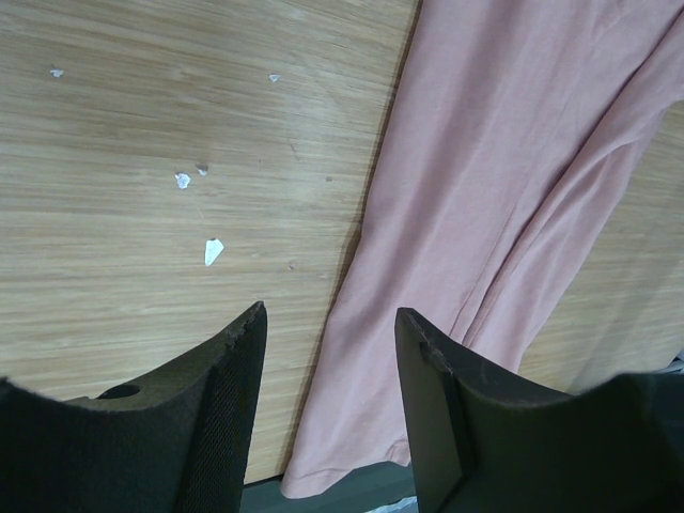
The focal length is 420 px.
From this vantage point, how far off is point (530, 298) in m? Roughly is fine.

Roughly 0.35 m

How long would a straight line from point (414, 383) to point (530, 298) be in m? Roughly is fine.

Roughly 0.28 m

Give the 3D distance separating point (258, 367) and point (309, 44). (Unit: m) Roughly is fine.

Roughly 0.14 m

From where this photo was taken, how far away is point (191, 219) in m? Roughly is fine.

Roughly 0.20 m

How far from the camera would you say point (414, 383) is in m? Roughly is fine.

Roughly 0.11 m

